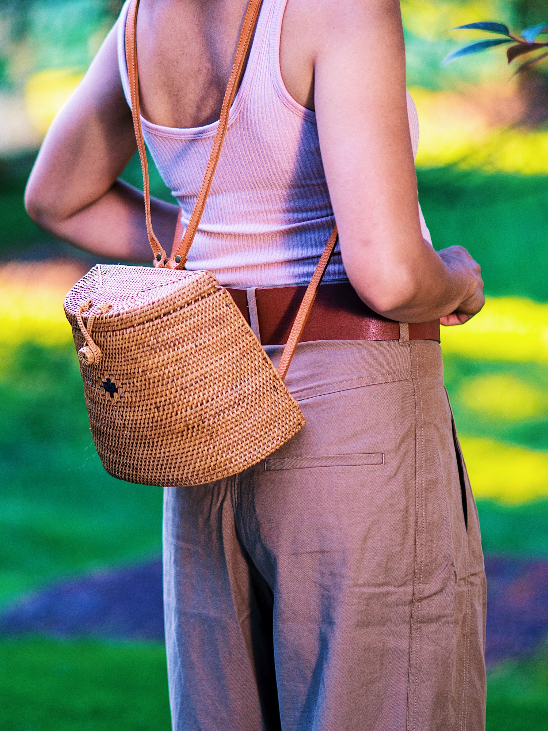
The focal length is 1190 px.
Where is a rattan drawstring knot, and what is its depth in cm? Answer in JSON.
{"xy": [90, 345], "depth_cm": 132.6}
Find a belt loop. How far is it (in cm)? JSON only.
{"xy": [252, 311], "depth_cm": 143.1}
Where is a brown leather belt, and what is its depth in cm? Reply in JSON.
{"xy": [324, 315], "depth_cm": 139.7}
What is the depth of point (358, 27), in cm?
126.8
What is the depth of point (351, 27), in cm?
126.9
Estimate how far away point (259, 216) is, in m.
1.436
